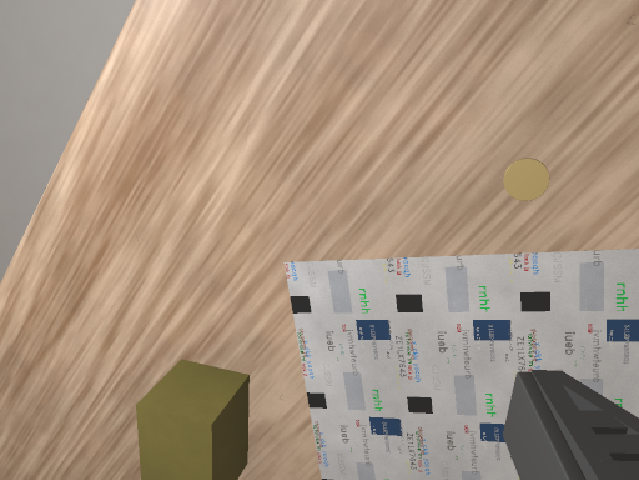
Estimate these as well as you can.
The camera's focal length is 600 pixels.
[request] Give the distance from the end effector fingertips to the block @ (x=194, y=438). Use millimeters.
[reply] 334 mm from the fingertips.
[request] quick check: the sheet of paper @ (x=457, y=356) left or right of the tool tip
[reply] I'd say right.
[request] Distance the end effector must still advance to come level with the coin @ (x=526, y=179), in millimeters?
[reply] It's 250 mm.
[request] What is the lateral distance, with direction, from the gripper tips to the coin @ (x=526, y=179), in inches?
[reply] Maybe 5.2 in right.
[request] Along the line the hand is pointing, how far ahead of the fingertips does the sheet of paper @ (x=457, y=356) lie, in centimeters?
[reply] About 24.5 cm along the axis.
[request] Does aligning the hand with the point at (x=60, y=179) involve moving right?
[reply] No
